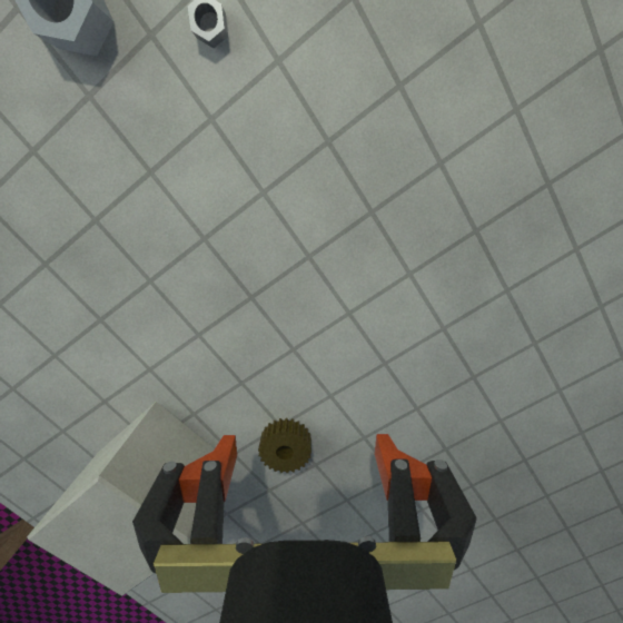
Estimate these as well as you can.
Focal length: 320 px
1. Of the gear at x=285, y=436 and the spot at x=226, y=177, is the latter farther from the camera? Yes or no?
no
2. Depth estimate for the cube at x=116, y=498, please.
5.4 inches
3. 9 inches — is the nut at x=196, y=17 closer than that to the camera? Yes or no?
yes
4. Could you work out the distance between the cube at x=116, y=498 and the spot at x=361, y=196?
6.8 inches
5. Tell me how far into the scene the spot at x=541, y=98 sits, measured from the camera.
5.4 inches
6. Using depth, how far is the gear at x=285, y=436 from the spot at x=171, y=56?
7.4 inches
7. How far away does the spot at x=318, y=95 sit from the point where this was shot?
5.3 inches
